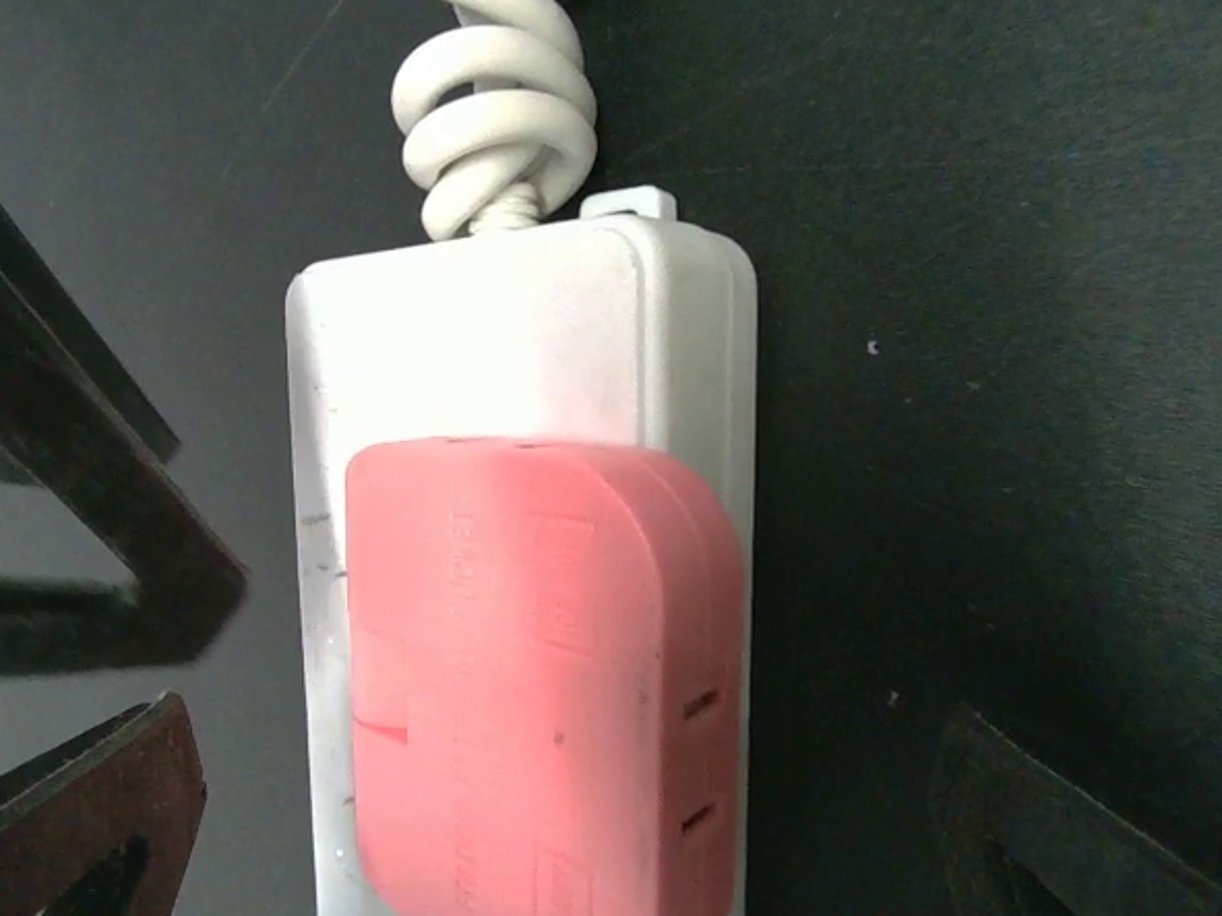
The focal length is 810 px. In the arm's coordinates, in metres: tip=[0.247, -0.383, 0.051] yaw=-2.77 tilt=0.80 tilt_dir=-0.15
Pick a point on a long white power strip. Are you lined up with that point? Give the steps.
Long white power strip: at (604, 325)
Spot straight below the gripper: (567, 755)
Gap right in the image ≈ -0.003 m
Gap up in the image ≈ 0.051 m
Image right, in the arm's axes = (cos(yaw), sin(yaw)) = (cos(-2.77), sin(-2.77)) = (-0.932, -0.363)
Image up, in the arm's axes = (-sin(yaw), cos(yaw)) = (0.363, -0.932)
Move = gap right × image right + gap up × image up = -0.003 × (-0.932, -0.363) + 0.051 × (0.363, -0.932) = (0.021, -0.046) m
New position = tip + move = (0.247, -0.383) + (0.021, -0.046) = (0.268, -0.429) m
Length of the move = √(0.021² + (-0.046)²) = 0.051 m
Lined up (within 0.02 m)? 0.051 ≥ 0.02, so no
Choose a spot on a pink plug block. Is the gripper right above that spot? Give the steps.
Pink plug block: at (548, 592)
Spot straight below the gripper: (567, 755)
Gap right in the image ≈ 0.002 m
Gap up in the image ≈ 0.021 m
Image right, in the arm's axes = (cos(yaw), sin(yaw)) = (cos(-2.77), sin(-2.77)) = (-0.932, -0.363)
Image up, in the arm's axes = (-sin(yaw), cos(yaw)) = (0.363, -0.932)
Move = gap right × image right + gap up × image up = 0.002 × (-0.932, -0.363) + 0.021 × (0.363, -0.932) = (0.006, -0.020) m
New position = tip + move = (0.247, -0.383) + (0.006, -0.020) = (0.253, -0.403) m
Length of the move = √(0.006² + (-0.020)²) = 0.021 m
Lined up (within 0.02 m)? 0.021 ≥ 0.02, so no
